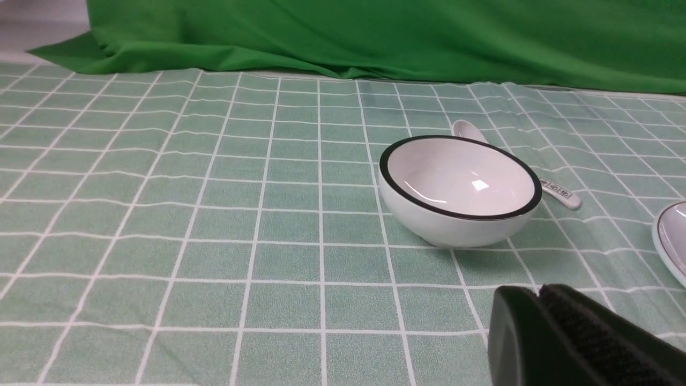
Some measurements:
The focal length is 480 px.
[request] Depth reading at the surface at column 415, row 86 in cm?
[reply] 61.4 centimeters
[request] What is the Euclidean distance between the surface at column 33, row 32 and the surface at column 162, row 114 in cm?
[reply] 31.8 centimeters
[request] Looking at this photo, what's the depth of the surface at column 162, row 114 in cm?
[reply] 49.5 centimeters
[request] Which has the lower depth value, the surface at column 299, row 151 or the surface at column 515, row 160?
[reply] the surface at column 515, row 160
